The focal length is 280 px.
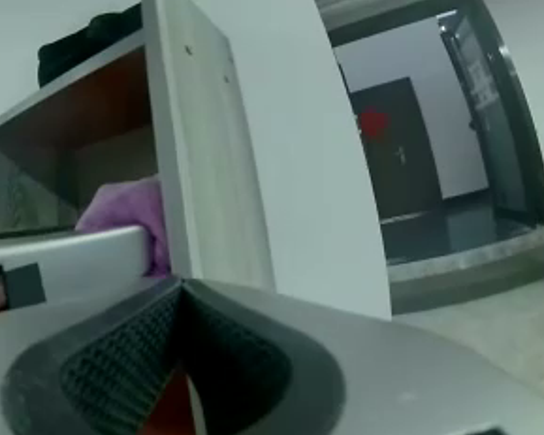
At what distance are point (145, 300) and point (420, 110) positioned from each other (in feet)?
12.421

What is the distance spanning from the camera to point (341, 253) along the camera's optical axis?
0.816ft

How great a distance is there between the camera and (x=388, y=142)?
10.957ft

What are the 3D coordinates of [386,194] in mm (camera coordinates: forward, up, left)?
(3414, 220, -1342)

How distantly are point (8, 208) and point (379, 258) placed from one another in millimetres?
370

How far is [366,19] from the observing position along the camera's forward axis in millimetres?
2566

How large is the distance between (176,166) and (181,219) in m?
0.026

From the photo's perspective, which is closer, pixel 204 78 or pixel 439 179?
pixel 204 78

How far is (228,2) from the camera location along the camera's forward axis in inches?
9.54

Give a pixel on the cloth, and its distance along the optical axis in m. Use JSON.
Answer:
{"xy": [127, 213], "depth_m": 0.129}

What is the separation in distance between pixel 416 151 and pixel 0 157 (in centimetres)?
371.4

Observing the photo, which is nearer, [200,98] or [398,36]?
[200,98]

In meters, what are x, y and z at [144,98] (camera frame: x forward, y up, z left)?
(0.205, 0.098, 0.105)

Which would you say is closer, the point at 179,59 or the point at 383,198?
the point at 179,59

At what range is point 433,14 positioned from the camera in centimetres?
257.9

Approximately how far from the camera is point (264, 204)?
25.9cm

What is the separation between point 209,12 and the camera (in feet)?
0.814

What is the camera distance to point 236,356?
0.088 meters
